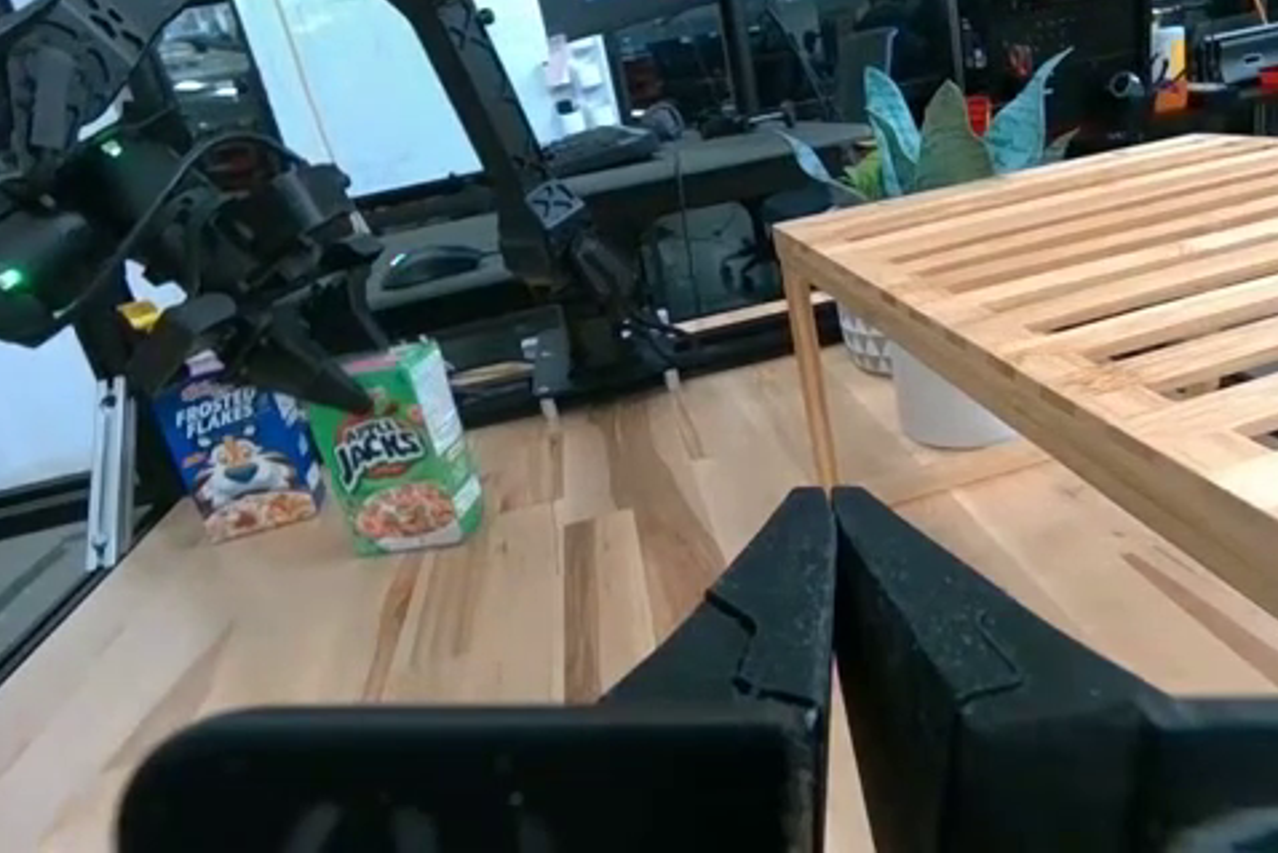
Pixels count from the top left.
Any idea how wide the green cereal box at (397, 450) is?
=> about 8.3 centimetres
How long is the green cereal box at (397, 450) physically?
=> about 12.7 centimetres
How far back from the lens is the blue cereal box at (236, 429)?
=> about 58.9 centimetres
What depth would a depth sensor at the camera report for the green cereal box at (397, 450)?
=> about 53.0 centimetres
